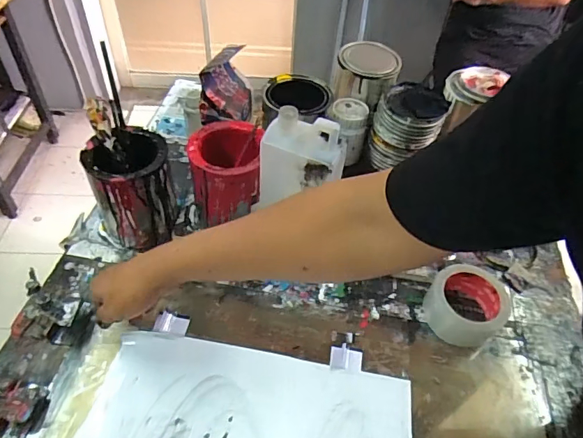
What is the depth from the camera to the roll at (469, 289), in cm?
60.6
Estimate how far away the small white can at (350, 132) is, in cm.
76.0
